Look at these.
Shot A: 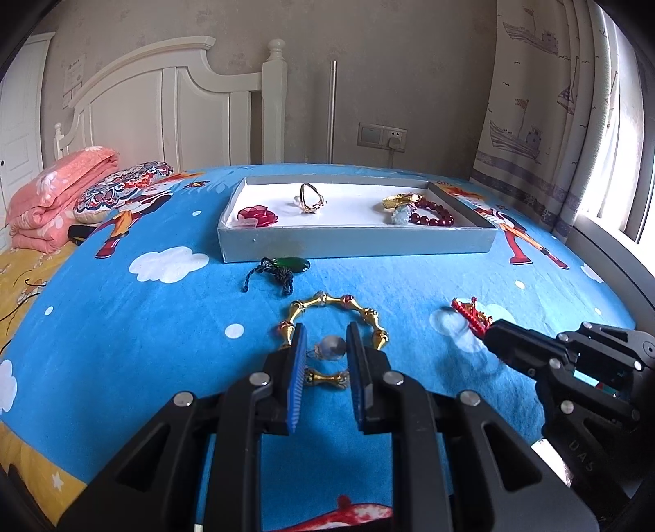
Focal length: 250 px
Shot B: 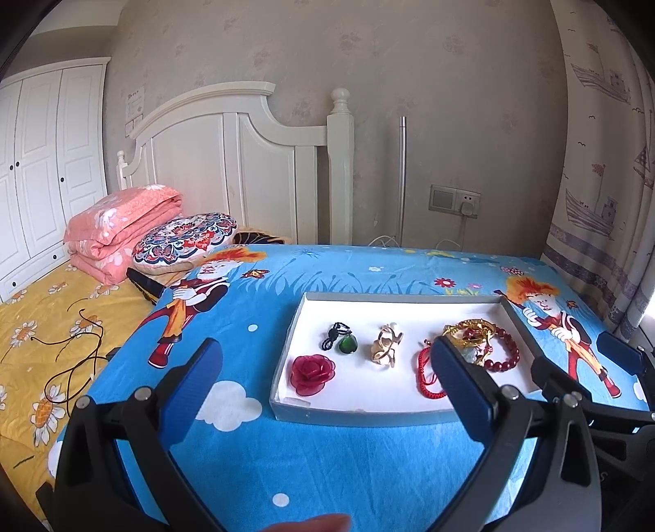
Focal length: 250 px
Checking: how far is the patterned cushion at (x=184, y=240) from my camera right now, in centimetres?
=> 64.7 cm.
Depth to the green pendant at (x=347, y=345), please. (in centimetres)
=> 27.7 cm.
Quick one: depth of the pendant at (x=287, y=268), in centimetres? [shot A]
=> 20.0 cm.
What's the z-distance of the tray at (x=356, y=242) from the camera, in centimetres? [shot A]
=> 22.0 cm.
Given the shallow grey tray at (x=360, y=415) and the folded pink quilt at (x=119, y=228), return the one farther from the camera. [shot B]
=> The folded pink quilt.
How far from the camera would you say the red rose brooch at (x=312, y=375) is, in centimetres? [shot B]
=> 22.3 cm.
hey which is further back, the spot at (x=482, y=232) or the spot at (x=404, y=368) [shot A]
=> The spot at (x=482, y=232).
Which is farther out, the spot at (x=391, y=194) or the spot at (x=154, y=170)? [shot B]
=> The spot at (x=154, y=170).
